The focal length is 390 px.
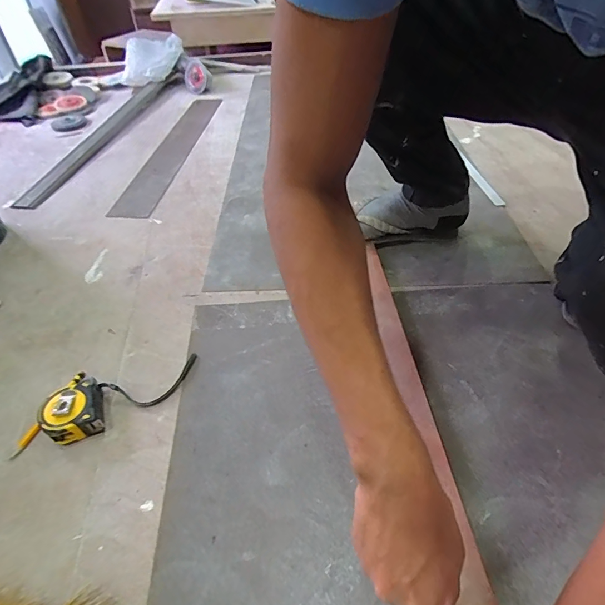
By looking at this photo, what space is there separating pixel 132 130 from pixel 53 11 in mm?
1216

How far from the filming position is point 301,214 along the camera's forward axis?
0.299m

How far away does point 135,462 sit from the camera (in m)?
0.453

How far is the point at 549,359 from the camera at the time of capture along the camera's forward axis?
0.537 m

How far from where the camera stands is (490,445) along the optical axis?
45.5 cm

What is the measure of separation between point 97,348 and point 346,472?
0.392 m

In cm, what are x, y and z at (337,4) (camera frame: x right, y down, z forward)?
(2.0, -16.7, 21.9)

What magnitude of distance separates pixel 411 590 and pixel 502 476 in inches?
8.23

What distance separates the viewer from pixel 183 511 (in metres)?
0.412

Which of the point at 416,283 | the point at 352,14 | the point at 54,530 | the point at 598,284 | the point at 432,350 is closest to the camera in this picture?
the point at 352,14

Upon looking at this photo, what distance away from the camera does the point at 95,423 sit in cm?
46.0

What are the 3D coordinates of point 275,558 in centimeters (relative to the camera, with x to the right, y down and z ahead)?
(-2.6, 25.1, 38.2)

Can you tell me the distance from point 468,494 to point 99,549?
1.258 feet

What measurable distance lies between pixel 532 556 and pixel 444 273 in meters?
0.410

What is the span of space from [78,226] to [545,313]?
33.76 inches

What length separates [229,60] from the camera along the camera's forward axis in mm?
1389

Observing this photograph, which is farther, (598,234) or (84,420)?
(84,420)

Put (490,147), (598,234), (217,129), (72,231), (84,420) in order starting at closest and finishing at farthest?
1. (598,234)
2. (84,420)
3. (72,231)
4. (490,147)
5. (217,129)

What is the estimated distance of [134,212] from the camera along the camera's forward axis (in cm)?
81.2

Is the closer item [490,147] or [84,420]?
[84,420]

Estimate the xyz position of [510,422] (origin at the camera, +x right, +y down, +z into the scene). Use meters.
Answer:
(0.254, 0.147, 0.475)

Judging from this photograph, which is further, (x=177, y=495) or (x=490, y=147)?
(x=490, y=147)

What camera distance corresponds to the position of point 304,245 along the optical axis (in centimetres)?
29.9
